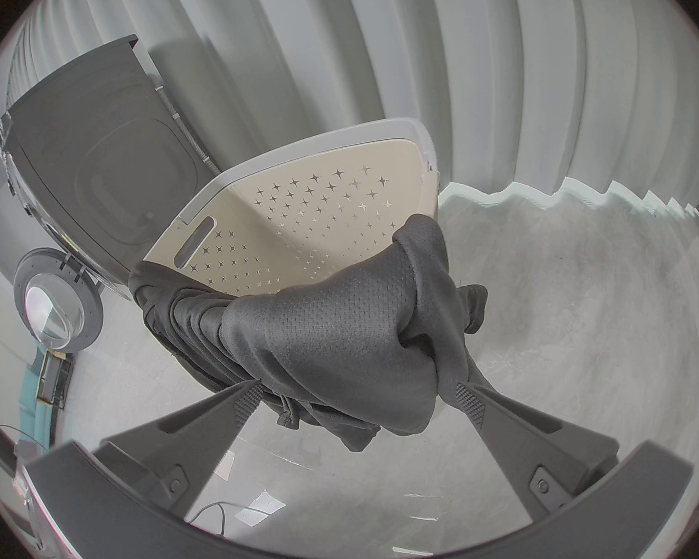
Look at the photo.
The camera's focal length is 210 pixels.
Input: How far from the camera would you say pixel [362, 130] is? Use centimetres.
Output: Roughly 22 cm
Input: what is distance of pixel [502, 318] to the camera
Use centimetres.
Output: Roughly 37 cm
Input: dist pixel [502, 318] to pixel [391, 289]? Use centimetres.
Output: Roughly 43 cm
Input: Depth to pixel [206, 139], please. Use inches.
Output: Roughly 20 in
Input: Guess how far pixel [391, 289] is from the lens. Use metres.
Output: Roughly 0.07 m
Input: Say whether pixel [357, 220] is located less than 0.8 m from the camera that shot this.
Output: Yes
